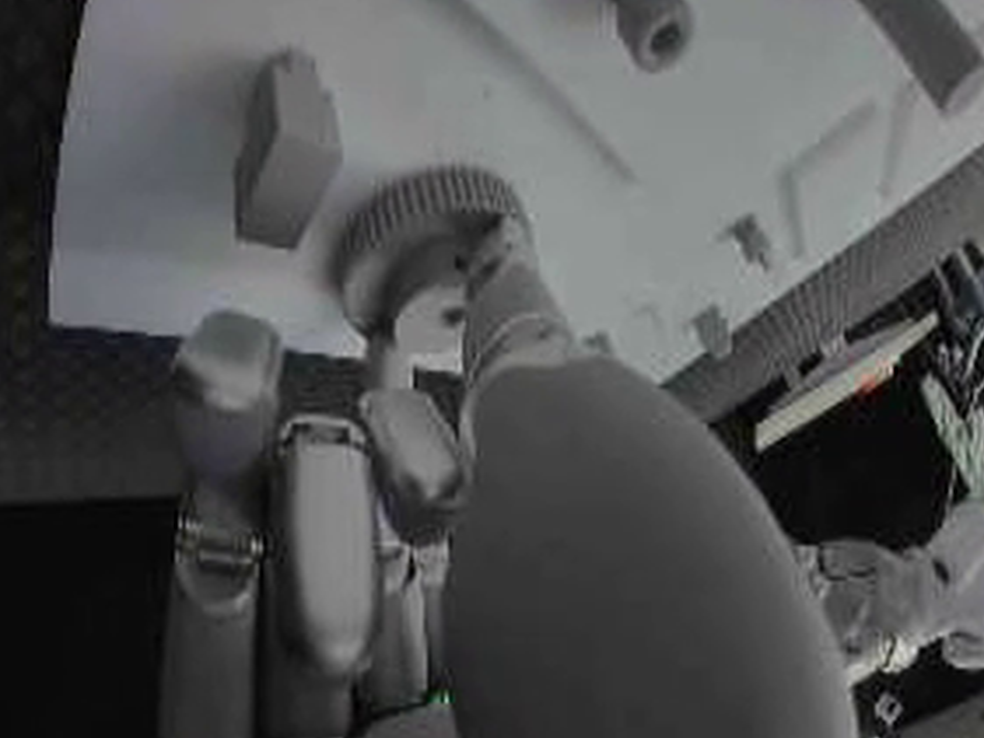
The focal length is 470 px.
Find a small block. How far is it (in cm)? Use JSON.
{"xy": [288, 148], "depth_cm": 6.5}
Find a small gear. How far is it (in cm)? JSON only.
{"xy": [428, 236], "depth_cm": 11.9}
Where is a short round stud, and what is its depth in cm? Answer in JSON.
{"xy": [653, 12], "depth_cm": 6.6}
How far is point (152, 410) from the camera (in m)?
0.148
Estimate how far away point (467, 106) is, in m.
0.102
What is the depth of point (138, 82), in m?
0.064
